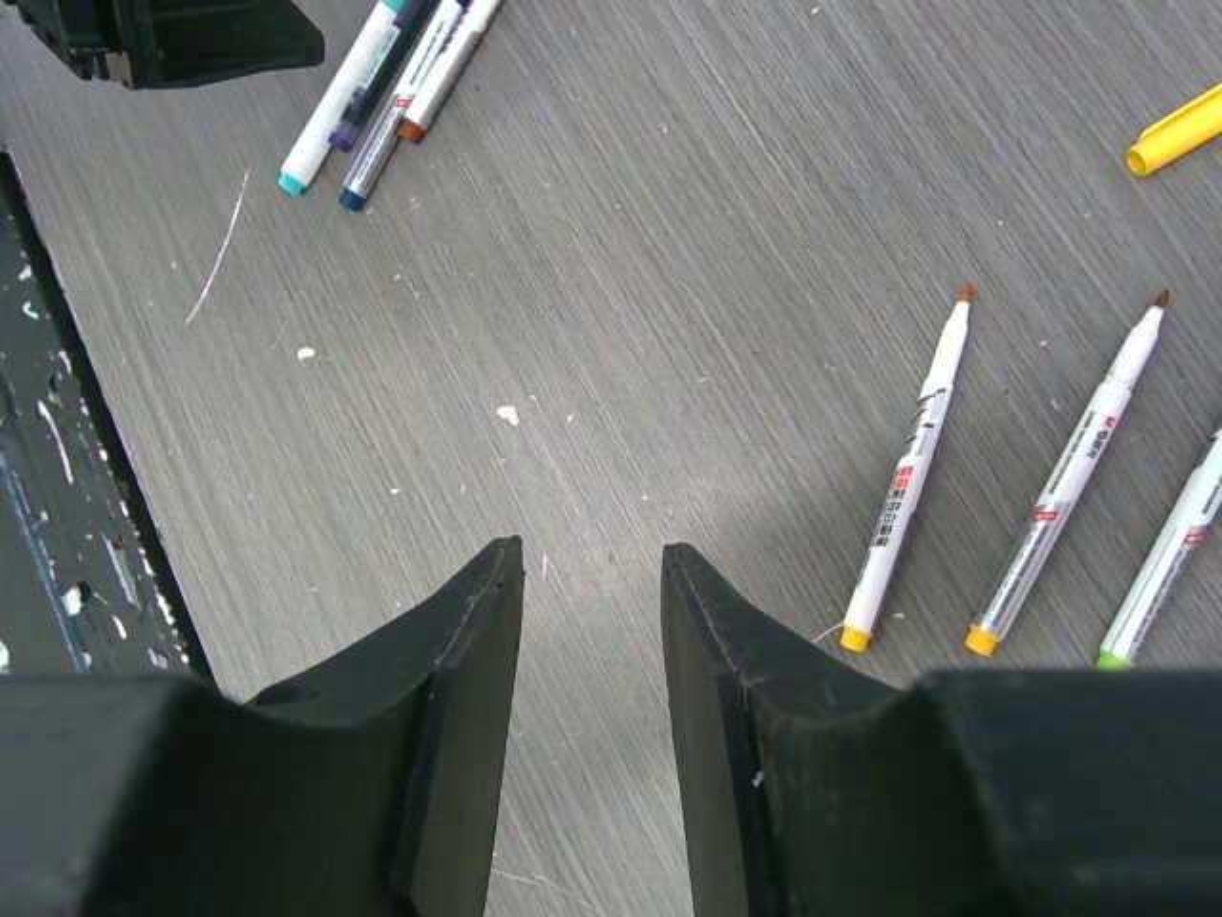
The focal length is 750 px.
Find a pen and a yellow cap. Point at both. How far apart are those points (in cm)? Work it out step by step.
Pen: at (1114, 392), depth ≈ 24.6 cm
Yellow cap: at (982, 640), depth ≈ 25.4 cm
Offset in the image plane ≈ 9.3 cm
Depth offset = 25.4 − 24.6 = 0.8 cm
Straight-line distance = √(offset in the image plane² + depth offset²) = √(9.3² + 0.8²) = 9.3 cm
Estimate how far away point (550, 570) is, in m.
0.308
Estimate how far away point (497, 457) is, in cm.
31.7
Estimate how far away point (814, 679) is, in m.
0.079
